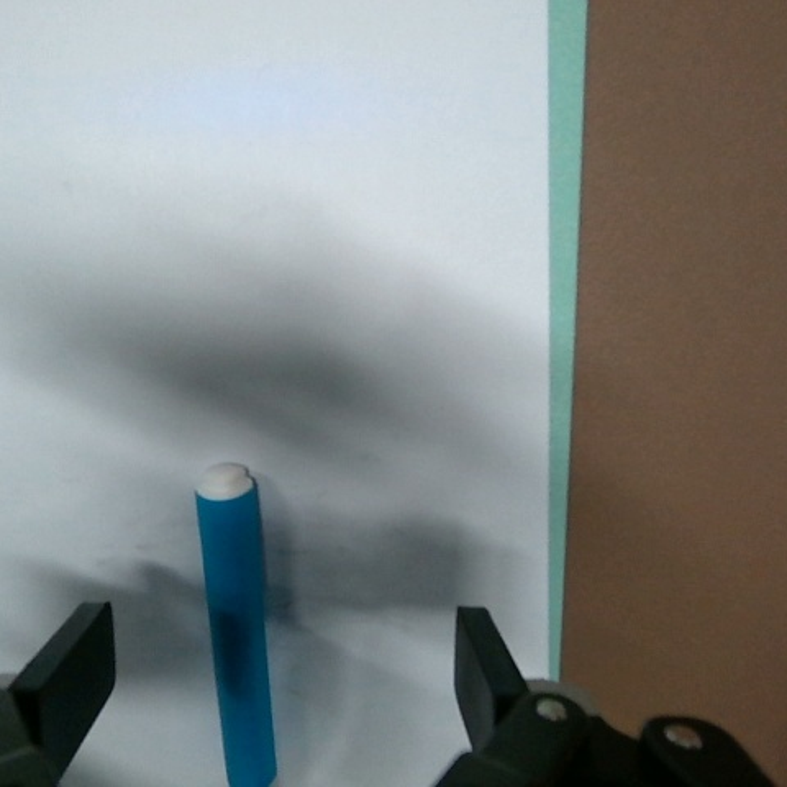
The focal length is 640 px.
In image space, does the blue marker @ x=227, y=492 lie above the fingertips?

Yes.

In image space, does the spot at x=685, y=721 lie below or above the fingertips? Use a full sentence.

In the image, the spot at x=685, y=721 is below the fingertips.

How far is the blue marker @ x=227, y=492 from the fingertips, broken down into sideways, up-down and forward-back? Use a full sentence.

To land the fingertips on the blue marker, translate the gripper 17 mm left, 33 mm up and 10 mm forward.

